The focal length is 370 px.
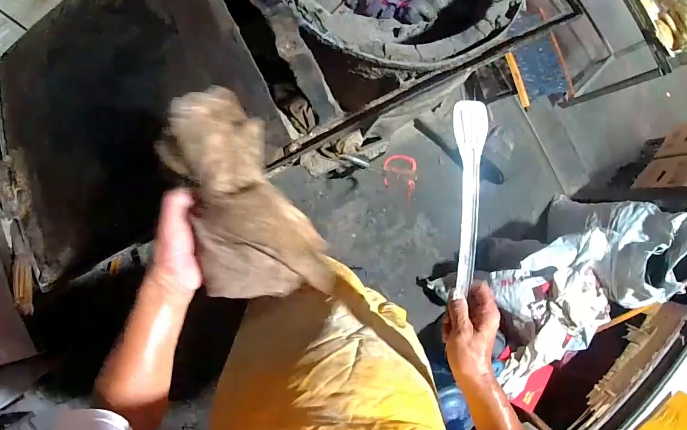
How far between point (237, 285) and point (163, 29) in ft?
1.69

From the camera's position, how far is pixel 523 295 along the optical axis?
967 millimetres

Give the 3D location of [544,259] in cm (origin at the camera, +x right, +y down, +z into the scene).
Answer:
(61.5, 14.3, 100.3)

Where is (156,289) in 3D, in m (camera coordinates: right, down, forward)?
(-0.204, 0.087, 0.369)

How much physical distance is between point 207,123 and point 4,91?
0.74m

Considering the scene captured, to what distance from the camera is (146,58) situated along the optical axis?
0.58 metres

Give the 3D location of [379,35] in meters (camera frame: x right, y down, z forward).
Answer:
(0.080, -0.342, 0.659)

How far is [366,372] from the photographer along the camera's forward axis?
429 millimetres

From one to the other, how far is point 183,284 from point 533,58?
3.890ft

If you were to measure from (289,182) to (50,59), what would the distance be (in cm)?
88.2

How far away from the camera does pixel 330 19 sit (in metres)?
0.60

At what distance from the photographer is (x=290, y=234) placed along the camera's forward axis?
0.38m

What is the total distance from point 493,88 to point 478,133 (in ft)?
3.32

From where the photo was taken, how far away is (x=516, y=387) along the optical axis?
3.348 feet

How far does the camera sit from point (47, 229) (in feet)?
1.90

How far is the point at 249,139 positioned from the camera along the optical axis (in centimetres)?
38.6

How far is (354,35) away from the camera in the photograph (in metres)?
0.62
